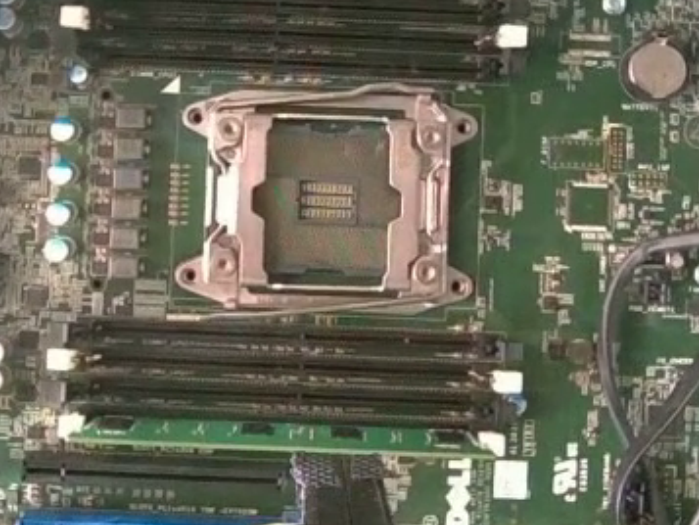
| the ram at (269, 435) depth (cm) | 26 |
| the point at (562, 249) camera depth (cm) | 28 |
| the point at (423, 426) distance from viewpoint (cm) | 28 |
